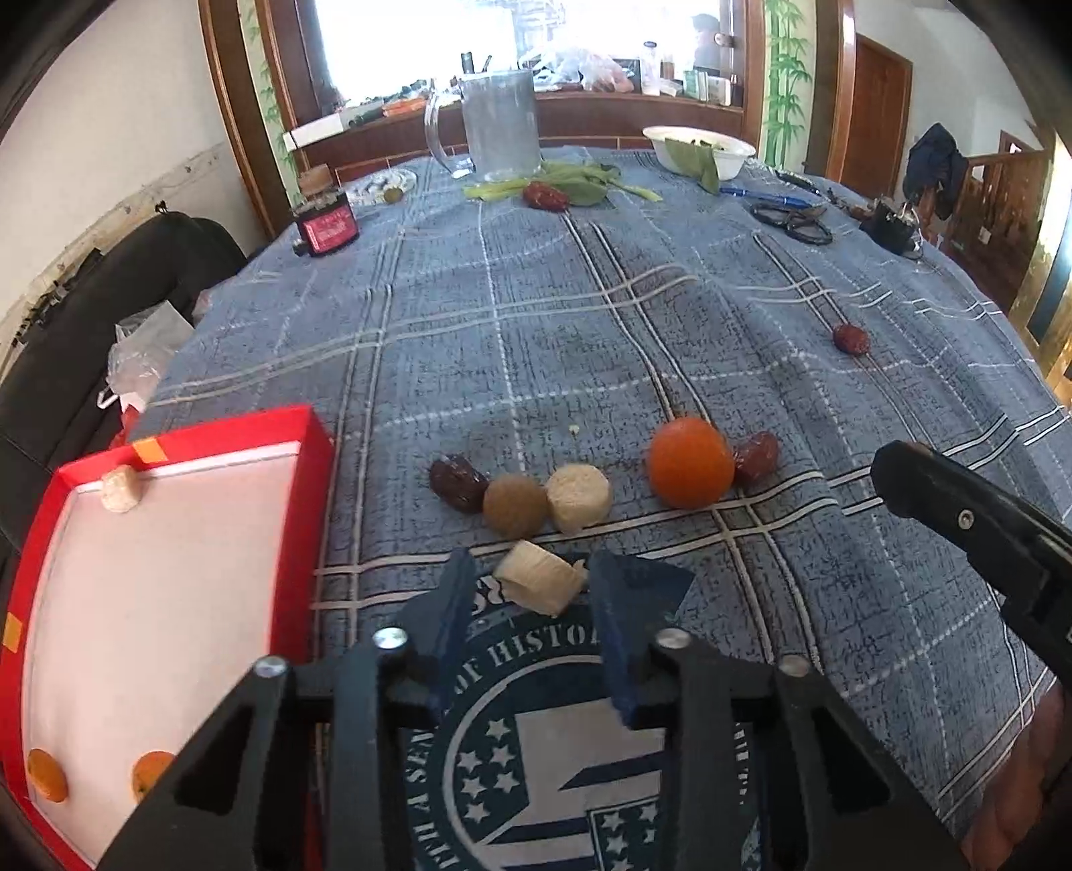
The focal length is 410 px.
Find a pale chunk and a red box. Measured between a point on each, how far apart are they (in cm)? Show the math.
Pale chunk: pixel (578, 496), depth ≈ 13.9 cm
Red box: pixel (301, 470), depth ≈ 14.1 cm
Offset in the image plane ≈ 10.4 cm
Depth offset = 14.1 - 13.9 = 0.2 cm
Distance = √(offset in the image plane² + depth offset²) = √(10.4² + 0.2²) = 10.4 cm
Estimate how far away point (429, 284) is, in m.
0.262
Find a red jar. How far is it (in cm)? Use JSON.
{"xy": [324, 227], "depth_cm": 31.2}
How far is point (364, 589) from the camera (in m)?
0.136
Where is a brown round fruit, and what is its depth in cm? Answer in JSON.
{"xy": [514, 506], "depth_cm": 13.5}
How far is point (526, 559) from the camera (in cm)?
11.6
